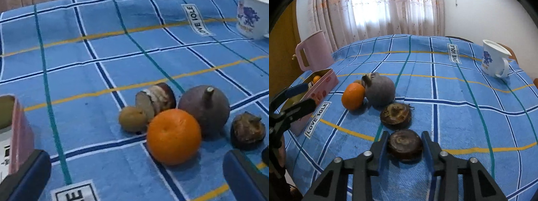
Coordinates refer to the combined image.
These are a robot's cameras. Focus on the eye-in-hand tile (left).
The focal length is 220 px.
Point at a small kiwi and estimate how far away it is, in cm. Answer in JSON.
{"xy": [133, 118], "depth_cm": 20.4}
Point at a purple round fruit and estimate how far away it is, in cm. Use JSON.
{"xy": [204, 110], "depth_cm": 18.6}
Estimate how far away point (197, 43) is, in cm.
37.4
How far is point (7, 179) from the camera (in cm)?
7.8
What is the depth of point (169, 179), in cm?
17.0
